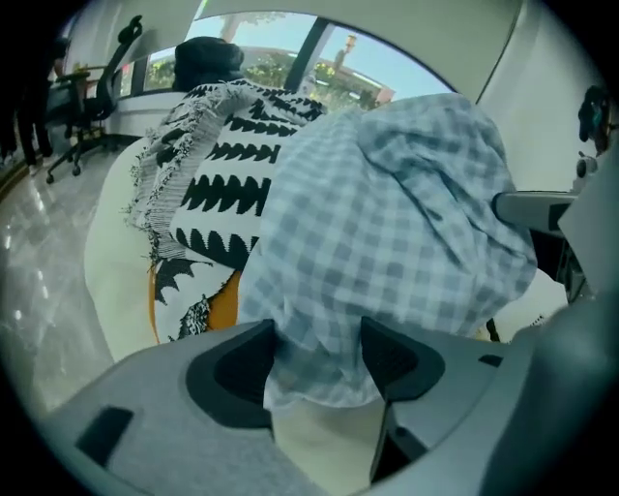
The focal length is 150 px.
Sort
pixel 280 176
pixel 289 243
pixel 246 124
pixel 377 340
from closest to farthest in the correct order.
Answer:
pixel 377 340 → pixel 289 243 → pixel 280 176 → pixel 246 124

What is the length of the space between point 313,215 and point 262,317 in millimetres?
76

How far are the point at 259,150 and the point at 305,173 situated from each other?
84 millimetres

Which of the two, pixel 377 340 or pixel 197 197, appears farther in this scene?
pixel 197 197

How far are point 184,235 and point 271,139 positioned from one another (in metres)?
0.153

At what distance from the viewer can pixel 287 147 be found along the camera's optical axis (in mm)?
142

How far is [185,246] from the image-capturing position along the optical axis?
0.316ft

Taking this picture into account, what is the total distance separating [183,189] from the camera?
0.113 metres

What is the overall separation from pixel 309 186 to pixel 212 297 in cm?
11.6

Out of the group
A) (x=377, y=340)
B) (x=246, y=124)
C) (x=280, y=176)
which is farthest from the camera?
(x=246, y=124)

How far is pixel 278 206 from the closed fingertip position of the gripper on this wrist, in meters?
0.093

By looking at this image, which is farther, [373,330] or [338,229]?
[338,229]

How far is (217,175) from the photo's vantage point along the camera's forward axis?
12.4cm

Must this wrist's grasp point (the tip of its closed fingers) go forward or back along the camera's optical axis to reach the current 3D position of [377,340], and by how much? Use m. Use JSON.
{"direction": "back", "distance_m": 0.043}

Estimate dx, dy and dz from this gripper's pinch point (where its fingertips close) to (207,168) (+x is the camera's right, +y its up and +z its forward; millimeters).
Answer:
(-121, 138, 15)

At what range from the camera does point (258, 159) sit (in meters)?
0.140

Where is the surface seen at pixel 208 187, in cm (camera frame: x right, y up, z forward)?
(-10.2, 5.8, 11.8)

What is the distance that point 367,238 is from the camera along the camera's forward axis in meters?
0.106

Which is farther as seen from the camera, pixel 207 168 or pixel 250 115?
pixel 250 115

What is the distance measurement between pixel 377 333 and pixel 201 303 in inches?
4.91

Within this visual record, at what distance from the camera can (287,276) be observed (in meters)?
0.091

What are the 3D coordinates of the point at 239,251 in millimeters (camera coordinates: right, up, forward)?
(-58, -3, 107)

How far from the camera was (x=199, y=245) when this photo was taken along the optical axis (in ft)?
0.324

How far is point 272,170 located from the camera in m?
0.137

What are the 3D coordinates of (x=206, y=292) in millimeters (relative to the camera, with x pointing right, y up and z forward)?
(-84, -35, 97)

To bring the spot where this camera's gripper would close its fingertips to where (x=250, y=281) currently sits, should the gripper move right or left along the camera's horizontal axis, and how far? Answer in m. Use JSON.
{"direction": "left", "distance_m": 0.049}

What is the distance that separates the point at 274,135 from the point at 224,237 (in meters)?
0.158
